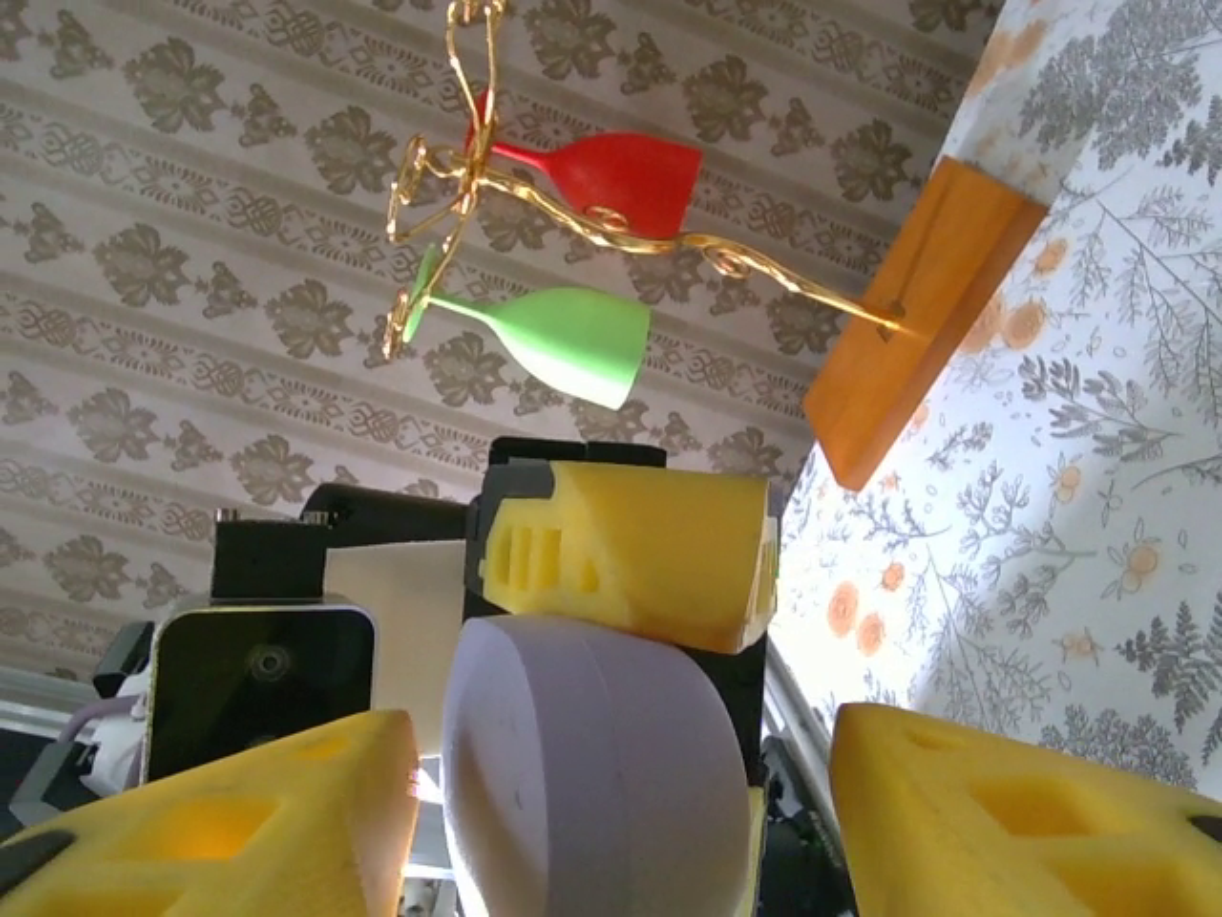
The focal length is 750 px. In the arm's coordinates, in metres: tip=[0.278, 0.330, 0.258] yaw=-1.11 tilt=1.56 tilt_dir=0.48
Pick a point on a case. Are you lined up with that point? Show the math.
Case: at (602, 772)
Going straight down, the gripper lands at: (626, 742)
Gap right in the image ~ 0.011 m (measured parallel to the ground, though from here the point appears left of the landing spot)
Gap up in the image ~ -0.016 m
Image right, in the arm's axes = (cos(yaw), sin(yaw)) = (cos(-1.11), sin(-1.11)) = (0.445, -0.896)
Image up, in the arm's axes = (-sin(yaw), cos(yaw)) = (0.896, 0.445)
Move = gap right * image right + gap up * image up = 0.011 * (0.445, -0.896) + (-0.016) * (0.896, 0.445) = (-0.009, -0.017) m
Target = tip + move = (0.278, 0.330) + (-0.009, -0.017) = (0.269, 0.313) m
Distance to move = sqrt((-0.009)**2 + (-0.017)**2) = 0.019 m
Lined up (within 0.02 m)? 0.019 < 0.02, so yes
